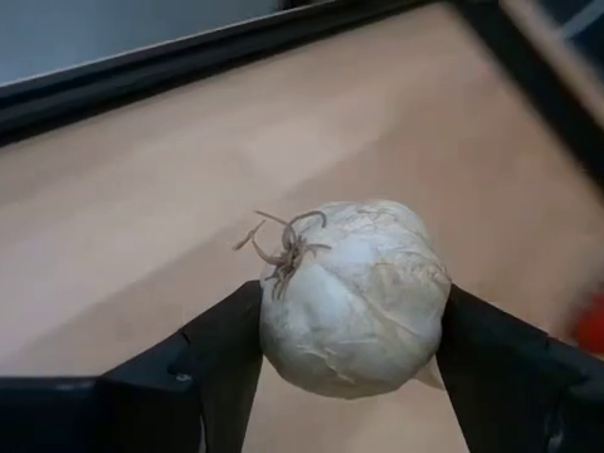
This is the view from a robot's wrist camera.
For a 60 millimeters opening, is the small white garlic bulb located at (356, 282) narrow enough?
yep
